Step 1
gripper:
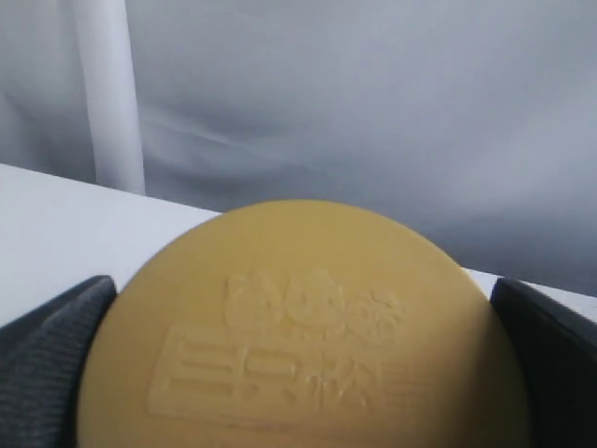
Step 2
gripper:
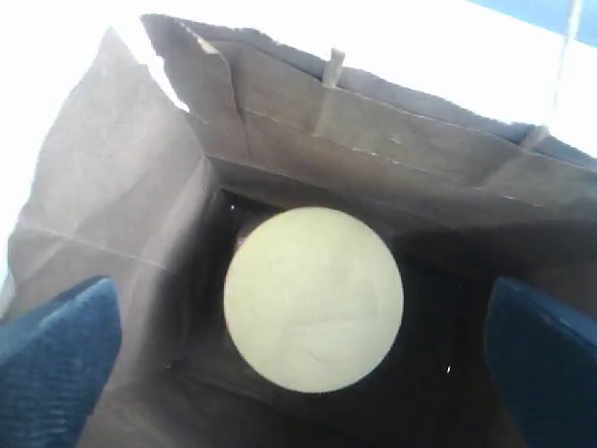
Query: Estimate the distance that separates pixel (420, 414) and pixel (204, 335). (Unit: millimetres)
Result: 172
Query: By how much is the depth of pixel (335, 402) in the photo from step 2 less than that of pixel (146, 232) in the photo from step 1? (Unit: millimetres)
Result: 242
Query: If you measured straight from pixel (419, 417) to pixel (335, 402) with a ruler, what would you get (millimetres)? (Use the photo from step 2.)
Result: 63
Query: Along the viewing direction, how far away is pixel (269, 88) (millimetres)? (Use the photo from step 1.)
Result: 556
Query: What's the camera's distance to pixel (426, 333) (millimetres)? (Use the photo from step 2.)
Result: 371
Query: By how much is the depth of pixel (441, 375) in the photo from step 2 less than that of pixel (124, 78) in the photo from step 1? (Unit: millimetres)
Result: 171
